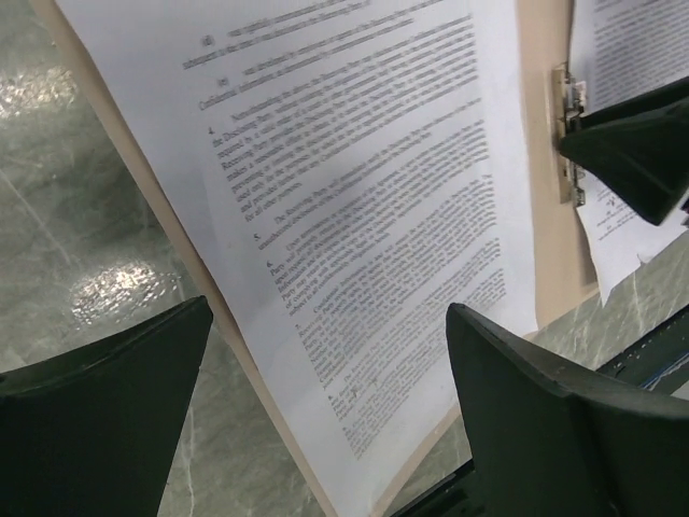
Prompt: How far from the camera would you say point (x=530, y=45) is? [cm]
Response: That's 25.5 cm.

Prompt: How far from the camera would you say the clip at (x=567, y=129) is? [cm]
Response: That's 28.2 cm.

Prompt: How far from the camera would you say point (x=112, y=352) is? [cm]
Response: That's 9.3 cm.

